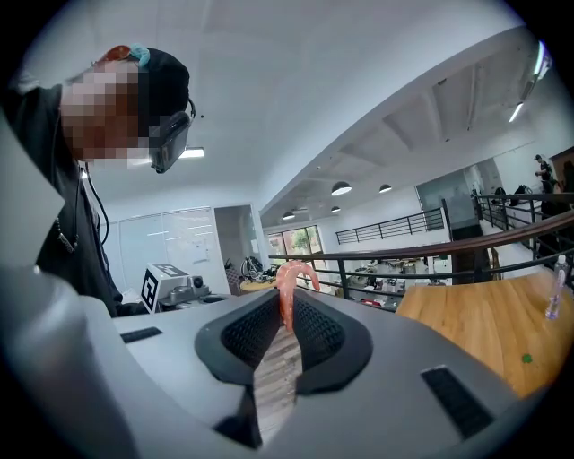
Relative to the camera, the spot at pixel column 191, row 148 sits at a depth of 1352 millimeters.
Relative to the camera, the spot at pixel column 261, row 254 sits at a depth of 2648 millimeters.
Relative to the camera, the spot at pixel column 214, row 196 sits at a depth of 2436 millimeters.
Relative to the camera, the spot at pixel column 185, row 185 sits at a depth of 2216 millimeters.
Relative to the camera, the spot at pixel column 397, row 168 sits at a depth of 3787 millimeters.
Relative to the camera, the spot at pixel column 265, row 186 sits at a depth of 2430 millimeters.
